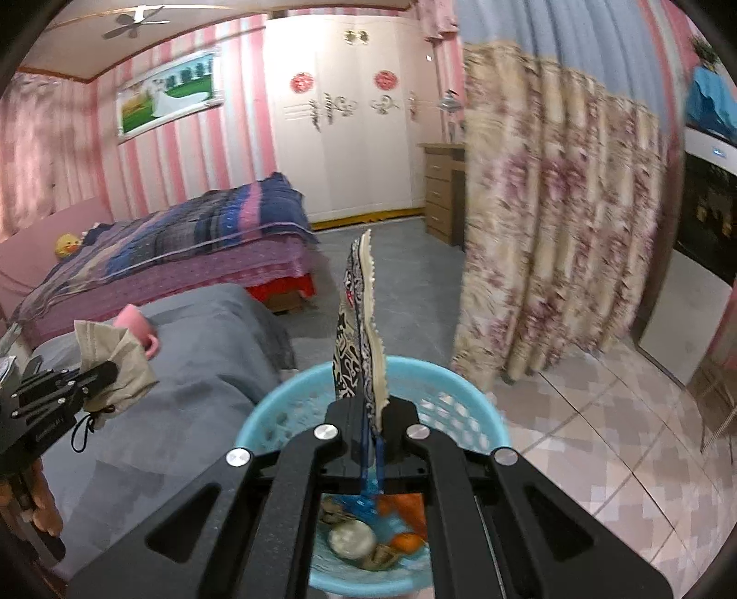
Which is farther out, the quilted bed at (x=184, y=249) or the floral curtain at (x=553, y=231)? the quilted bed
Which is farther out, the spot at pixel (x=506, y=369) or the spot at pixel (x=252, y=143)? the spot at pixel (x=252, y=143)
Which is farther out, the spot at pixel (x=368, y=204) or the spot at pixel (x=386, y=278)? the spot at pixel (x=368, y=204)
